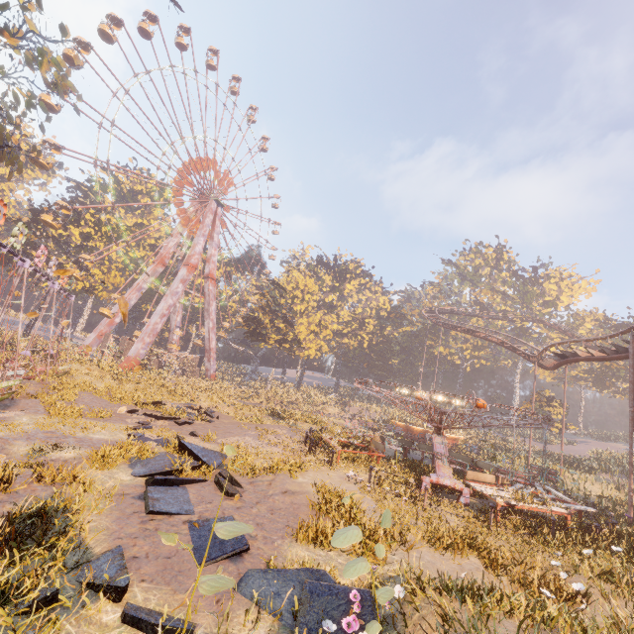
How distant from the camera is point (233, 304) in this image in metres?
75.9

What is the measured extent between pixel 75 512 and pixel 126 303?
19.0 ft

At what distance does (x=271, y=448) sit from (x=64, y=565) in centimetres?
985

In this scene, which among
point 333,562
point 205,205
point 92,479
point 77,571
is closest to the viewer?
point 77,571

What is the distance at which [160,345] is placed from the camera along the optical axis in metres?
64.2

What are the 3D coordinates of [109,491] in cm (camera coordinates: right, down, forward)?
(-478, 403, 731)

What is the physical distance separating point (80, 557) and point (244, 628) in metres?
2.77

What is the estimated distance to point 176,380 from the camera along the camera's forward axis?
39.8m

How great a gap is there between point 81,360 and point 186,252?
25318 mm

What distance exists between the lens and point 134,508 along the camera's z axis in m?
7.04

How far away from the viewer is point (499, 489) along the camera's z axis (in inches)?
512

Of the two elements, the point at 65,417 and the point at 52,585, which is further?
the point at 65,417

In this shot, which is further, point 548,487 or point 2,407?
point 548,487

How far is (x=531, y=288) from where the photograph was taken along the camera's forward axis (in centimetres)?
6253

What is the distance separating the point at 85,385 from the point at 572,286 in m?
73.0

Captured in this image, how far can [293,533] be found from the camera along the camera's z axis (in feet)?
23.3

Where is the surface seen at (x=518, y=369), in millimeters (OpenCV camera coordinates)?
(41137, 10613, 64688)

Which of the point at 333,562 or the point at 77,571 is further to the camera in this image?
the point at 333,562

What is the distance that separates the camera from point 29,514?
5.71 m

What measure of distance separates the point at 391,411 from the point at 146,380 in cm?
4345

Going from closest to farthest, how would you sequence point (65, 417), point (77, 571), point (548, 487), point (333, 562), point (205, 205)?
point (77, 571) → point (333, 562) → point (65, 417) → point (548, 487) → point (205, 205)

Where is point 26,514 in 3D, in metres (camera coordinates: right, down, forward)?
(-5.01, 3.41, 5.46)

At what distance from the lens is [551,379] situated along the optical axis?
61312 mm
